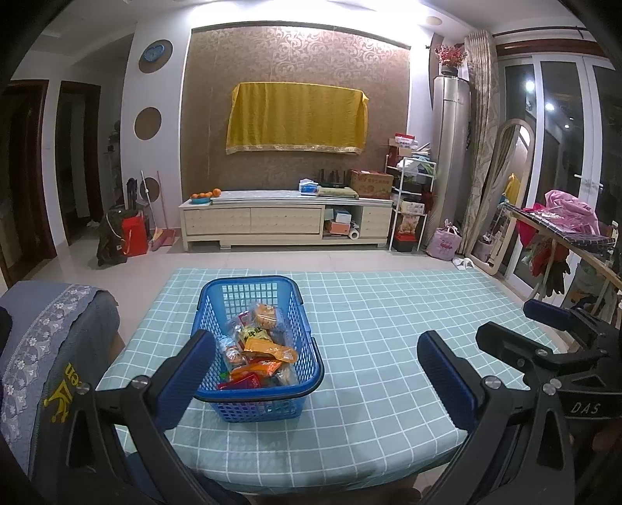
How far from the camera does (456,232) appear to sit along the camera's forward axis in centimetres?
178.9

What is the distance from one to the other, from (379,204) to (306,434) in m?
1.734

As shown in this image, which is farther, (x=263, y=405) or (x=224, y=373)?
(x=224, y=373)

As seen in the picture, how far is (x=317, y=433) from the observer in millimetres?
288

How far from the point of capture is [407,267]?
1.709m

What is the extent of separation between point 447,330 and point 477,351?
10.1 centimetres

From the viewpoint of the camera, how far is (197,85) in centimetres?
138.3

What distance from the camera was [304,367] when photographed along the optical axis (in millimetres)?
311

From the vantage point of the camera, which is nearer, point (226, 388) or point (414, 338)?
point (226, 388)

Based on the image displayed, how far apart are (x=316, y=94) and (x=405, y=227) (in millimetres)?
1294

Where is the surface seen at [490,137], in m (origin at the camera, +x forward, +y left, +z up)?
(1.397, -1.486, 1.030)

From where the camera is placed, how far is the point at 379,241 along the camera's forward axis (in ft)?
6.370

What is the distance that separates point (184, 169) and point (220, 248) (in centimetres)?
77.7

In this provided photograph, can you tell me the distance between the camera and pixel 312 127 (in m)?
1.669

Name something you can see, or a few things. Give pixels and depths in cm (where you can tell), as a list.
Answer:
- table (389, 319): 54.9 cm
- low cream cabinet (284, 222): 173.5 cm
- chair (47, 350)

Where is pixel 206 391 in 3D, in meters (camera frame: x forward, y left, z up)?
(0.216, 0.120, -0.146)

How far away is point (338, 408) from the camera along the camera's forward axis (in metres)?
0.332

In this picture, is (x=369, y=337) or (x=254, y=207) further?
(x=254, y=207)
